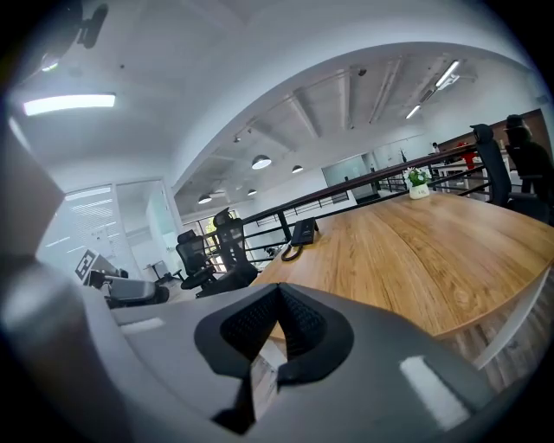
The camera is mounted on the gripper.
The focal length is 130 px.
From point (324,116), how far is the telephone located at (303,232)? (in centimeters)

around 504.3 centimeters

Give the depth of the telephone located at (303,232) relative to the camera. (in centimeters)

around 68.4 centimeters

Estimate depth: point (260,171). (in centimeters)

around 632.4 centimeters

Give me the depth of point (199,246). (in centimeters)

around 198.2 centimeters

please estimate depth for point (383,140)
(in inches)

around 167.2 inches

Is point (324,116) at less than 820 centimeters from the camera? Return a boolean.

true

